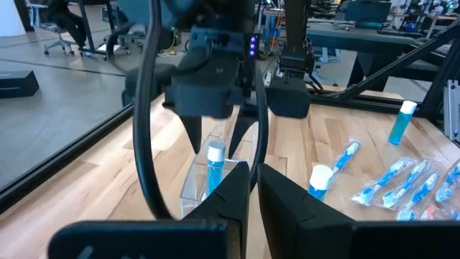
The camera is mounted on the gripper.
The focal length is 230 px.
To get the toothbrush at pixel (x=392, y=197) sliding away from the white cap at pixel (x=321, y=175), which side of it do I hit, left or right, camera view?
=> left
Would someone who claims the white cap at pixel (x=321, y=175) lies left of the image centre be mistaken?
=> yes
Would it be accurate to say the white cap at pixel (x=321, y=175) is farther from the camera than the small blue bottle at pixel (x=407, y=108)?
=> no
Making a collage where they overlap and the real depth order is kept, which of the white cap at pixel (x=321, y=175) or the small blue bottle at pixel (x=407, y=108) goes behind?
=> the small blue bottle
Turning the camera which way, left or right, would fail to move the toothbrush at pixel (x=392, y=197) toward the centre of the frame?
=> left
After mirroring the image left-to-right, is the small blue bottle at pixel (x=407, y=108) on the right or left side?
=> left
